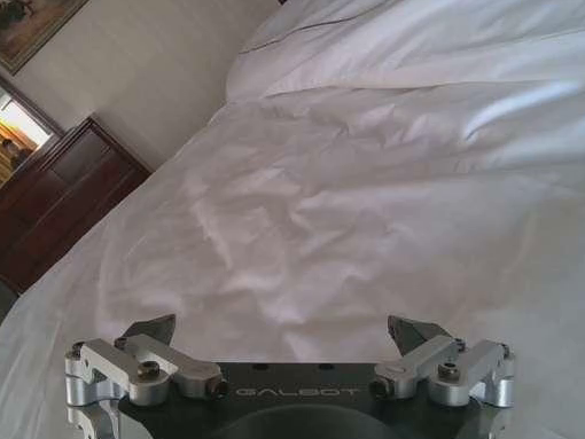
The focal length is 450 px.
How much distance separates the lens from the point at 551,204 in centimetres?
35.0

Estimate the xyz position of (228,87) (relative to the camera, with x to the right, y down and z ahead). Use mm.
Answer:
(-214, -441, 1493)

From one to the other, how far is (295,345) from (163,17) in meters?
3.211

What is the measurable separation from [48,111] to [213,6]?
1383 millimetres

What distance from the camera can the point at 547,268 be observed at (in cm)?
30.7

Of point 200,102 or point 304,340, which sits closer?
point 304,340

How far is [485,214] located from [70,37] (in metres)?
3.265

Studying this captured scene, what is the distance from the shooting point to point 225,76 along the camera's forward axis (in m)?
3.303

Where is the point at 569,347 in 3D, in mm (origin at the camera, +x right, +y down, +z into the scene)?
(156, 73, 264)

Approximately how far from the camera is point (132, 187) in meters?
2.865

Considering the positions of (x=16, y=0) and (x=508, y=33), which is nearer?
(x=508, y=33)

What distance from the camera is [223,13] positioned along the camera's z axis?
3.231m

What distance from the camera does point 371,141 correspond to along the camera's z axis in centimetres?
63.0

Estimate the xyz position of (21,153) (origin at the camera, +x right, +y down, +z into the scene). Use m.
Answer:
(-1.863, -0.458, 2.953)

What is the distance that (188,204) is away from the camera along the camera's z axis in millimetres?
904

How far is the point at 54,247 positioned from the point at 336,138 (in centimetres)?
263.6

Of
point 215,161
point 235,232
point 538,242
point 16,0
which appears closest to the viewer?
point 538,242

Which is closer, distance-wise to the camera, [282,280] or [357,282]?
[357,282]

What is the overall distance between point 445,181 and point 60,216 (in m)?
2.818

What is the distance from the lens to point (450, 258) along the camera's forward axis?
0.379m

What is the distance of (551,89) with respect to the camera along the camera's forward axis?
0.436m

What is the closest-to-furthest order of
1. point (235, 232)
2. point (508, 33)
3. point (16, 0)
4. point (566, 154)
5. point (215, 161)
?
point (566, 154)
point (508, 33)
point (235, 232)
point (215, 161)
point (16, 0)

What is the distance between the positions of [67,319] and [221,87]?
2.732 metres
